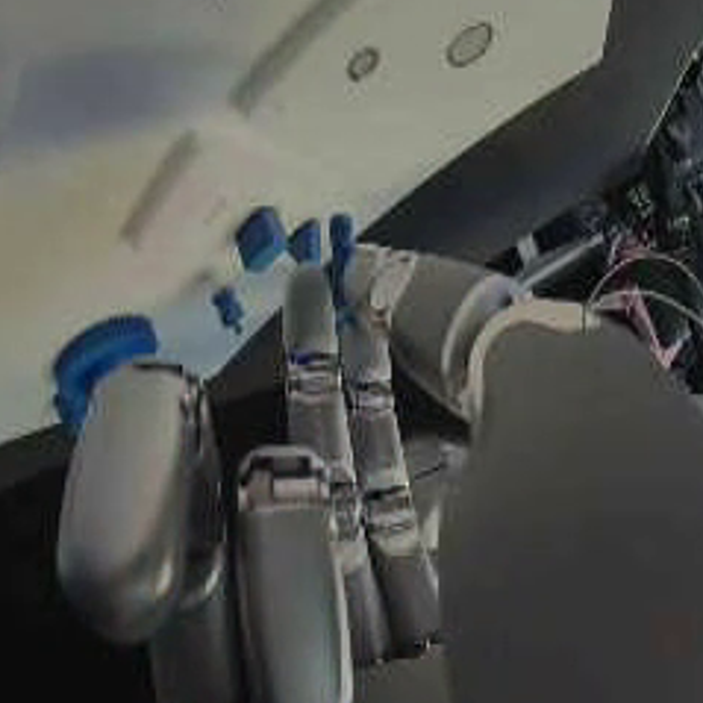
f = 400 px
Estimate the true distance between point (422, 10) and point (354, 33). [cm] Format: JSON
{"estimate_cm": 2.6}
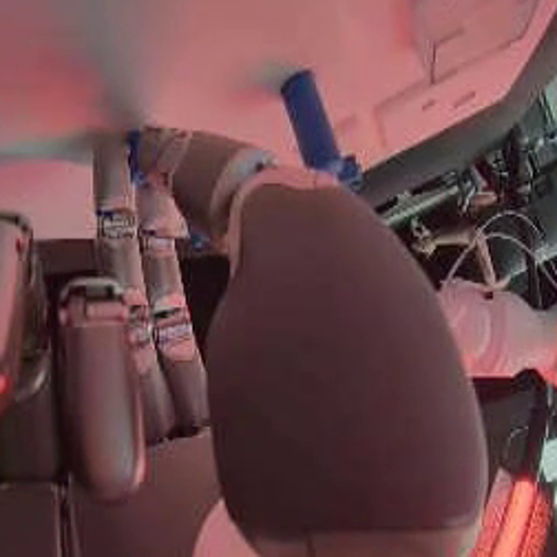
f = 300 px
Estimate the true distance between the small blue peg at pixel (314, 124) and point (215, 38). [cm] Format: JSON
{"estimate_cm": 4.9}
